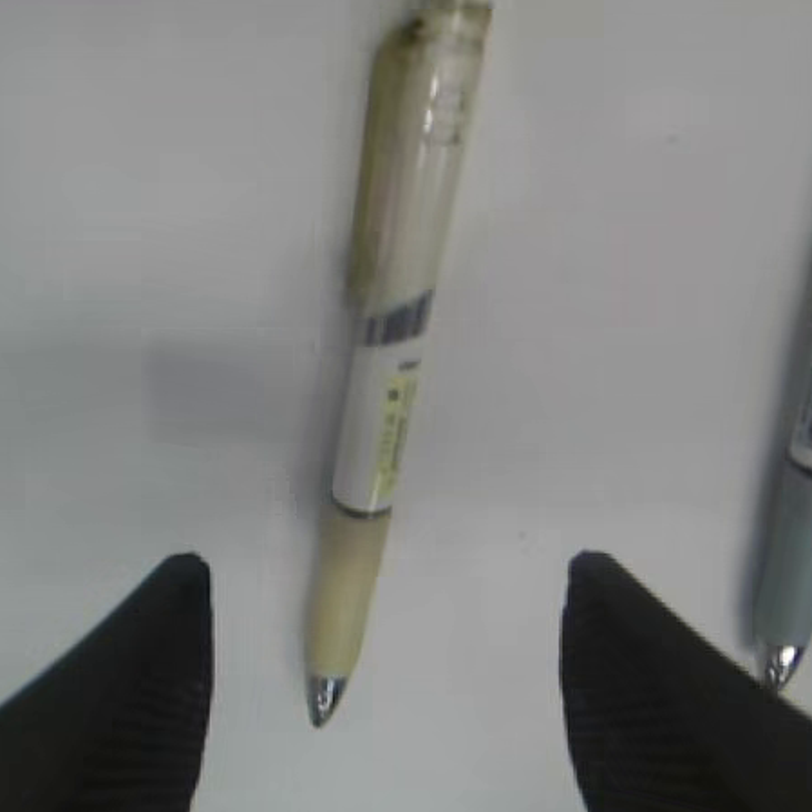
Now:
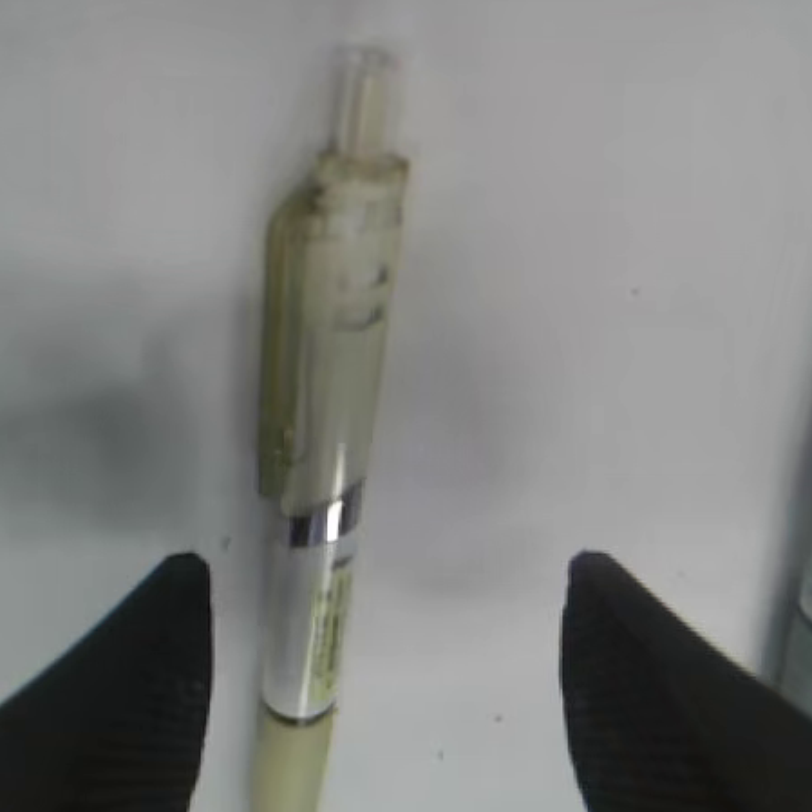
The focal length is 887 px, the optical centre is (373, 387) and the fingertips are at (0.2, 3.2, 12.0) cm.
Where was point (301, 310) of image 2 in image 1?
[395, 126]
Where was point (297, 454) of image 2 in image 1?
[380, 261]
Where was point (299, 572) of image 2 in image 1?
[372, 371]
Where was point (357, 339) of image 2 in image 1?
[439, 154]
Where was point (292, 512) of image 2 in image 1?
[370, 315]
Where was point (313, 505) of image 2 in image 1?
[389, 309]
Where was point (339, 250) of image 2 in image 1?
[430, 74]
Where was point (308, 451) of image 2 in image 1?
[389, 256]
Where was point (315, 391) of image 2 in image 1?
[401, 200]
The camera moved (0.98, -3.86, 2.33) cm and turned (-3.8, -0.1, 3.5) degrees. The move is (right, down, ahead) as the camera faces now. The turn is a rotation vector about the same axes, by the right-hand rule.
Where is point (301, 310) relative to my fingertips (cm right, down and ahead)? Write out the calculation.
In image 1: (395, 126)
Lens distortion: small
Without the rotation = (395, 126) rotated by (3.8, 0.1, -3.5) degrees = (379, 60)
Parallax in y = 60 - 310 = -250 px
Pixels from centre = 60 - 387 = -327 px
Depth = (focal length · move down - pixels from centre · move ahead) / parallax = (887 · (-3.86) - (-327) · 2.33) / (-250) = (-3423.82 - (-761.91)) / (-250) = -2661.91 / (-250) = 10.6 cm
Right of the camera = (x - centre x) · depth / focal length = (301 - 373) · 10.6 / 887 = -0.9 cm
Down from the camera = (y - centre y) · depth / focal length = (310 - 387) · 10.6 / 887 = -0.9 cm
Offset = (right, down, depth) - fingertips = (-0.9, -0.9, 10.6) - (0.2, 3.2, 12.0) = (-1.1, -4.1, -1.4) cm
Between the fingers? no
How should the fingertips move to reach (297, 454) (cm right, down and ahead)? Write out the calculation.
In image 1: (380, 261)
Lens distortion: small
Without the rotation = (380, 261) rotated by (3.8, 0.1, -3.5) degrees = (372, 200)
Parallax in y = 200 - 454 = -254 px
Pixels from centre = 200 - 387 = -187 px
Depth = (focal length · move down - pixels from centre · move ahead) / parallax = (887 · (-3.86) - (-187) · 2.33) / (-254) = (-3423.82 - (-435.71)) / (-254) = -2988.11 / (-254) = 11.8 cm
Right of the camera = (x - centre x) · depth / focal length = (297 - 373) · 11.8 / 887 = -1.0 cm
Down from the camera = (y - centre y) · depth / focal length = (454 - 387) · 11.8 / 887 = 0.9 cm
Offset = (right, down, depth) - fingertips = (-1.0, 0.9, 11.8) - (0.2, 3.2, 12.0) = (-1.2, -2.3, -0.2) cm
Between the fingers? no
